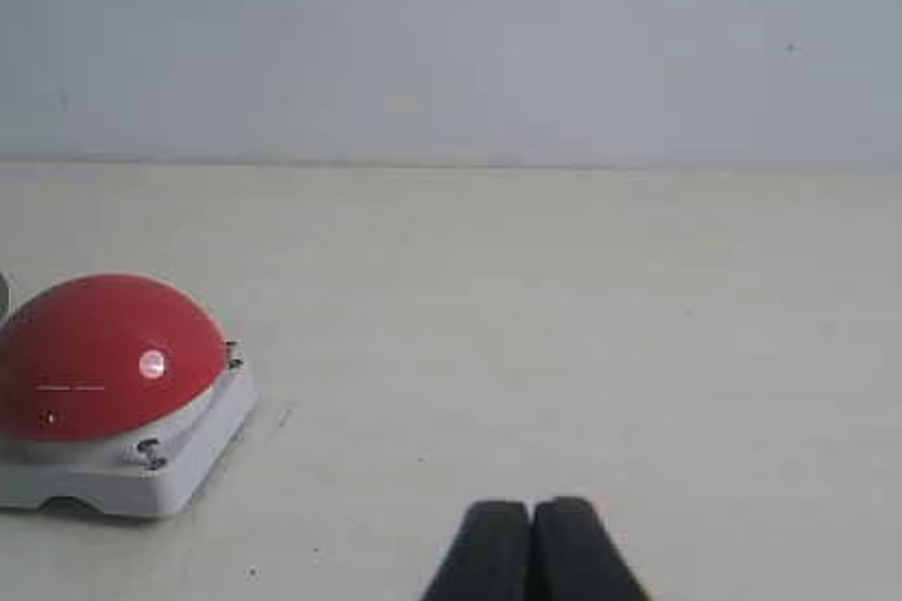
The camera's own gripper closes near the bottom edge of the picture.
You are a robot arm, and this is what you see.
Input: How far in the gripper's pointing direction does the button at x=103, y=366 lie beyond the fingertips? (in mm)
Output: 262mm
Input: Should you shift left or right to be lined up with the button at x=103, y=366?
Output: left
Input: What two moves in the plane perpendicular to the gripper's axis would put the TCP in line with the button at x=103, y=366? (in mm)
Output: 151mm to the left, 94mm down
